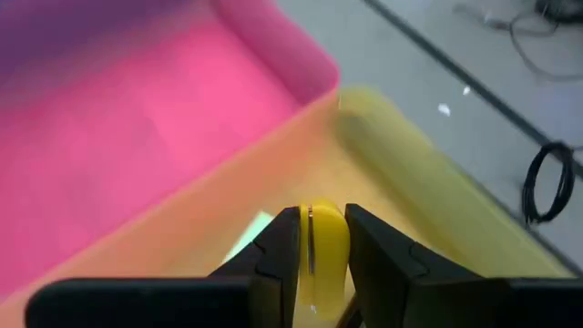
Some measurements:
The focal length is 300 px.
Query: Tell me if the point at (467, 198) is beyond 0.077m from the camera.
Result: Yes
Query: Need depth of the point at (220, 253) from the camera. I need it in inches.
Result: 8.0
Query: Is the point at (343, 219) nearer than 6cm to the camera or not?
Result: No
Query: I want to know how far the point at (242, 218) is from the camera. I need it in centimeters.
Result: 21.4
